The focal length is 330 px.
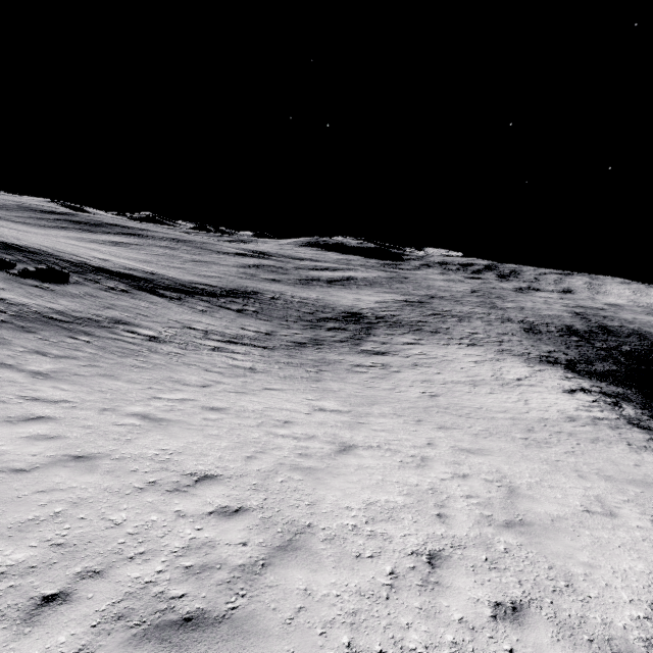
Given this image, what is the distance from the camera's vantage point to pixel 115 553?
13.1 feet

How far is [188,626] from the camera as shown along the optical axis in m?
3.30

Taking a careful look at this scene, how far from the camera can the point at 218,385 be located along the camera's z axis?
42.5 ft

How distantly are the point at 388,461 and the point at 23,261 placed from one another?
2905 cm

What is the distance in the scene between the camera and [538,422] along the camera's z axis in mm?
14352

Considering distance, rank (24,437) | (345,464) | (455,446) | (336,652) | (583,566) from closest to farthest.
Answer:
(336,652)
(583,566)
(24,437)
(345,464)
(455,446)

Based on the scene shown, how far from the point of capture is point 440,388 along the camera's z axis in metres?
18.8

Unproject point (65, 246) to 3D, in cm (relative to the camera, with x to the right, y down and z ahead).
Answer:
(-2884, -886, 3612)

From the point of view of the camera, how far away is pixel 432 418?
13.4m

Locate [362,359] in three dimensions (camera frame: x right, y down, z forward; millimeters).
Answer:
(2638, 2415, 23781)

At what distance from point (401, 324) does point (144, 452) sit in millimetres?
33364

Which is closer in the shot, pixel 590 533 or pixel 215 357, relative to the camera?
pixel 590 533

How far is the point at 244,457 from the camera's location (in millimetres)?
7277

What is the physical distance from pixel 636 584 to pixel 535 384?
1877 cm

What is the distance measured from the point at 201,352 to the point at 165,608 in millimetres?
15254

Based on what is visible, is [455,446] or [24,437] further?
[455,446]

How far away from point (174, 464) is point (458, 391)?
52.8 ft

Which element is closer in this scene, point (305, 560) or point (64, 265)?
point (305, 560)

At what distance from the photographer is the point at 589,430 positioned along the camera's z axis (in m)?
14.0

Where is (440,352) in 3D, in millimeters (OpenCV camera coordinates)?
(9881, 2260, 28359)

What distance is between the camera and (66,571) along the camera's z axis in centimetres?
361

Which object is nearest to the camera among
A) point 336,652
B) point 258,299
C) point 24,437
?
point 336,652

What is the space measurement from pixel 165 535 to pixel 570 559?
6.54 meters
